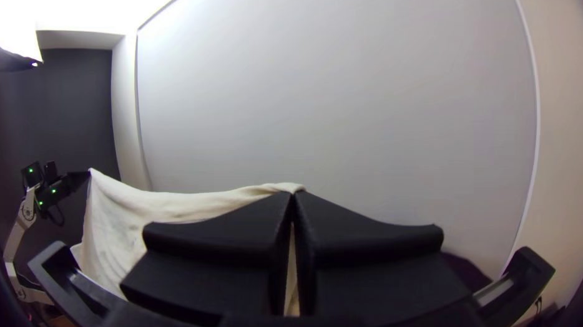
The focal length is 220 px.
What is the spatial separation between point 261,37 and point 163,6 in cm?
75.0

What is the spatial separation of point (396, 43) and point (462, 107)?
0.864ft

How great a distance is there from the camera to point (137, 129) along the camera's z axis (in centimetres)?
107.8

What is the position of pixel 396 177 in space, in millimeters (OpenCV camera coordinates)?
(308, 49, 582)

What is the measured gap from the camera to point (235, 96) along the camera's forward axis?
0.728m

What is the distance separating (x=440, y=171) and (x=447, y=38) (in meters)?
0.392

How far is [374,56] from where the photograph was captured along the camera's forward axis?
513 millimetres

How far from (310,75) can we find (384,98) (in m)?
0.229

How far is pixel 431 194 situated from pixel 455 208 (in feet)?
0.366

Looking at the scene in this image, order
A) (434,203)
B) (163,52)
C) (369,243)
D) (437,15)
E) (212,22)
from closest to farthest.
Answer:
(369,243), (437,15), (434,203), (212,22), (163,52)

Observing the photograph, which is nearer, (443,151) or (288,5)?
(443,151)

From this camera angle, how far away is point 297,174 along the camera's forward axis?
0.710 m

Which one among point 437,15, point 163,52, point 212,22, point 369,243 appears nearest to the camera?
point 369,243

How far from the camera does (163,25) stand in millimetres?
806

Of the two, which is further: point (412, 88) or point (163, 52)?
point (163, 52)

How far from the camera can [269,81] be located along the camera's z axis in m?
0.660

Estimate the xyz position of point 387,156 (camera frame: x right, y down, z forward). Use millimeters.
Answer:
(277, -15, 578)

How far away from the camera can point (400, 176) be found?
576 mm

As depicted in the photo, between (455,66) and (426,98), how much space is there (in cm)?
14.2

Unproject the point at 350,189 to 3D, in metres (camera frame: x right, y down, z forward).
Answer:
(0.182, 0.082, 0.649)

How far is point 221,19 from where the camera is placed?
665mm

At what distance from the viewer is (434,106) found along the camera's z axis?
484 millimetres

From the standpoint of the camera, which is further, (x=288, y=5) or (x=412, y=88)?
(x=288, y=5)
